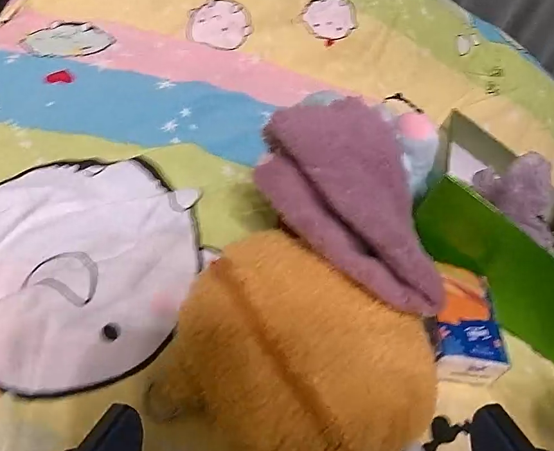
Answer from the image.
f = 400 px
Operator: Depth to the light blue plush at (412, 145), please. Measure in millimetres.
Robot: It's 223 millimetres away.
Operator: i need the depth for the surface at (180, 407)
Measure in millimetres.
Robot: Roughly 135 millimetres.
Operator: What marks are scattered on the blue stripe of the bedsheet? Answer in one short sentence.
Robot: The blue stripe has small white stars on it.
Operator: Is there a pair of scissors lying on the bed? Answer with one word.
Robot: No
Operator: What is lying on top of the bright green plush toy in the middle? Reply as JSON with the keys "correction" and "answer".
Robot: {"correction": "The plush toy in the middle is orange, not bright green.", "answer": "A purple cloth is lying on top of it."}
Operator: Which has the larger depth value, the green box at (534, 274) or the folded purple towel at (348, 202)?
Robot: My answer is the green box.
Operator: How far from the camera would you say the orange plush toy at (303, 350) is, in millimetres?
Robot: I'd estimate 143 millimetres.
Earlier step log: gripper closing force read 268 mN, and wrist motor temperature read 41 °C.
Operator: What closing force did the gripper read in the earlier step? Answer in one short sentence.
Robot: The gripper's closing force read 268 mN.
